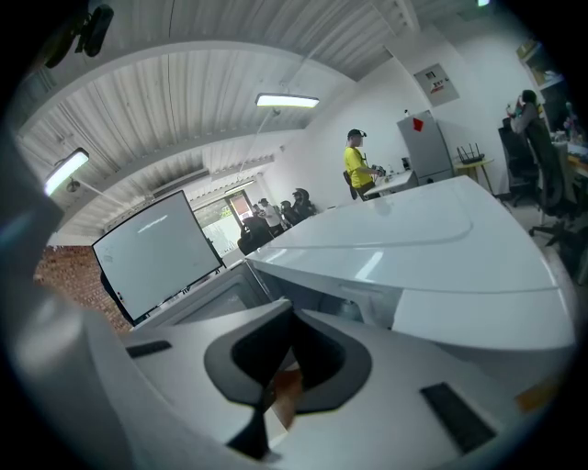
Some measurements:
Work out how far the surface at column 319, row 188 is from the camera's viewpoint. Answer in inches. Approximately 145.0 in
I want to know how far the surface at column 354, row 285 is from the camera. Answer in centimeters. Approximately 9.7 cm
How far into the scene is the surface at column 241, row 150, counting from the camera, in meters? Approximately 3.057 m
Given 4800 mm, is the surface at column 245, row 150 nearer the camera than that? Yes
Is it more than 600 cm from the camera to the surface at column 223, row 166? No
